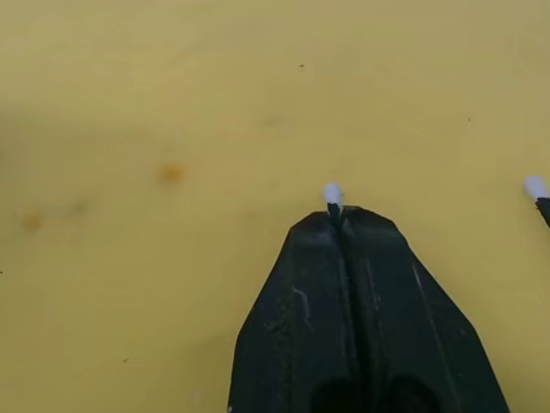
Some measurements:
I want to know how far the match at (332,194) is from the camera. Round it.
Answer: It's about 12 centimetres away.
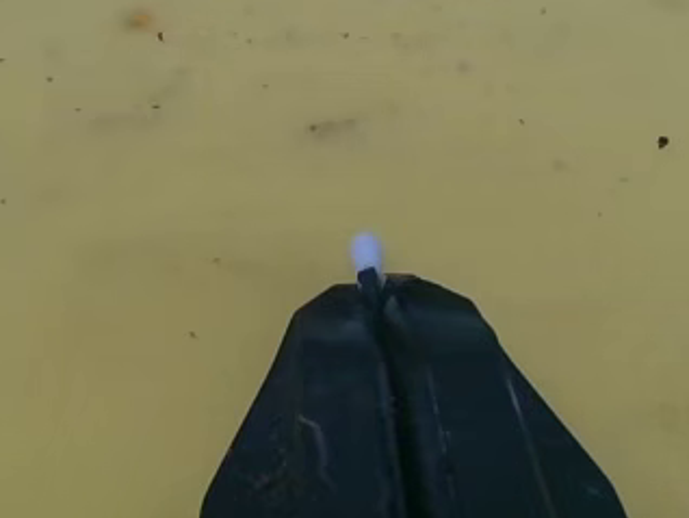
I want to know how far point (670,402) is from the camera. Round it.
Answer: It's about 10 centimetres away.
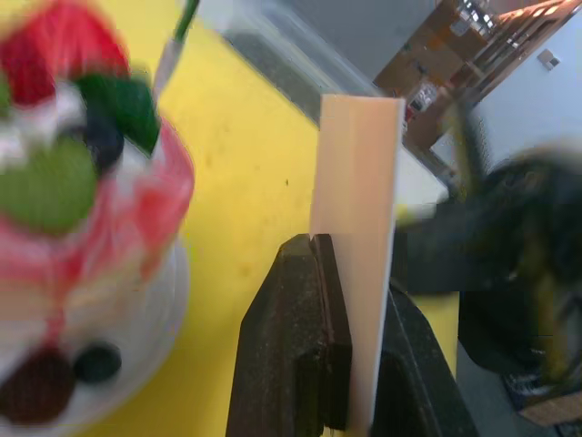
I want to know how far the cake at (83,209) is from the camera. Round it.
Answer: It's about 8 centimetres away.
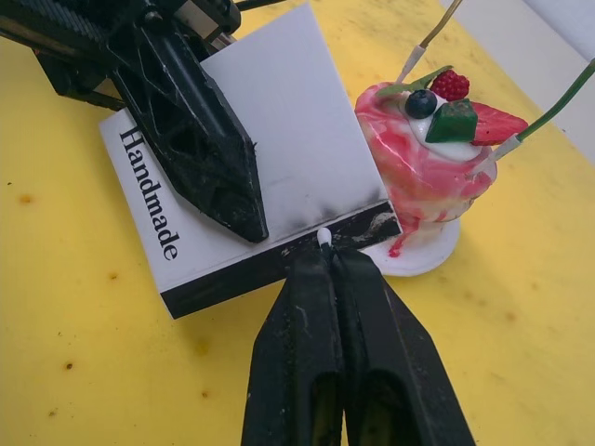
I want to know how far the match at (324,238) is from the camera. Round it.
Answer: It's about 11 centimetres away.
